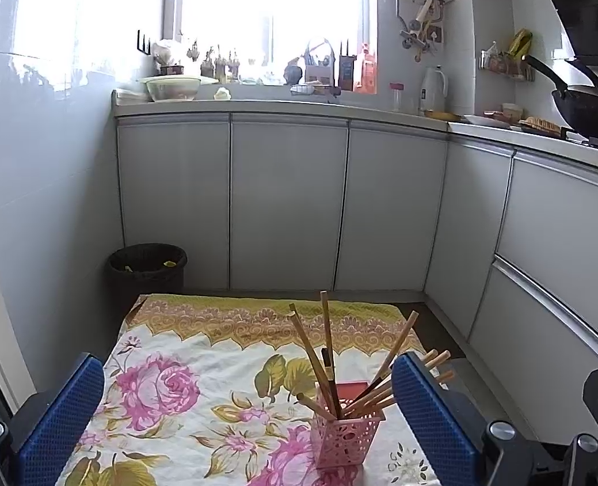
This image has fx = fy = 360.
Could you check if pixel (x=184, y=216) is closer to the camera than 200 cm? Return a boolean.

true

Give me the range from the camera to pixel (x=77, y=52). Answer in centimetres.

about 71.0 cm

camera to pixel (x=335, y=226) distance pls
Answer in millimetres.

about 1297 mm

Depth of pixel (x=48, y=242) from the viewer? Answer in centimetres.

about 65.7 cm

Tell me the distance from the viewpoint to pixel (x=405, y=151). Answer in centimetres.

about 123.4 cm

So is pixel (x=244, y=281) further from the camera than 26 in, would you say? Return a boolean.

true

